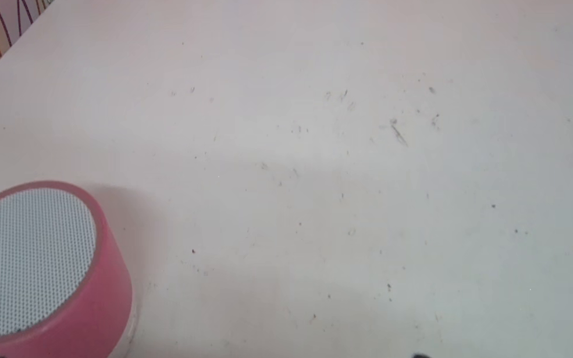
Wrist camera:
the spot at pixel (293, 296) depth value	18.8 cm
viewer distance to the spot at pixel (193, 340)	16.9 cm
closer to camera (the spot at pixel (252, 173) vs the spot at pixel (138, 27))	The spot at pixel (252, 173)
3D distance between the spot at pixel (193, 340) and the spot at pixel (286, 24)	26.1 cm
